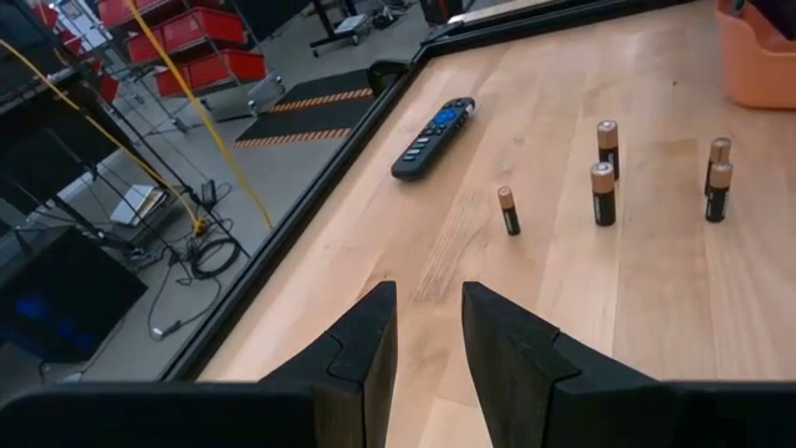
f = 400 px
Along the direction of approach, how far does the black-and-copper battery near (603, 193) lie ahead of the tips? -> 0.165 meters or so.
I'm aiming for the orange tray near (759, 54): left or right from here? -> The orange tray near (759, 54)? right.
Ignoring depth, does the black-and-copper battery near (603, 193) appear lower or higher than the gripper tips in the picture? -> The black-and-copper battery near (603, 193) is higher in the picture.
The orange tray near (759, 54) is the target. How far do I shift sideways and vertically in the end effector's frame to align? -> The gripper should go 0.243 meters right and 0.075 meters up.
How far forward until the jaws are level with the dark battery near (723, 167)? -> It's 0.138 meters.
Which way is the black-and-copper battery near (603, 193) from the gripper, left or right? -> Right, I think.
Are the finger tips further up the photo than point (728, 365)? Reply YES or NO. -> YES.
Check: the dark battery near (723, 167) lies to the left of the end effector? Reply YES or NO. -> NO
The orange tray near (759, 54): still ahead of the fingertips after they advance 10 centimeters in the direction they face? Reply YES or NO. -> YES
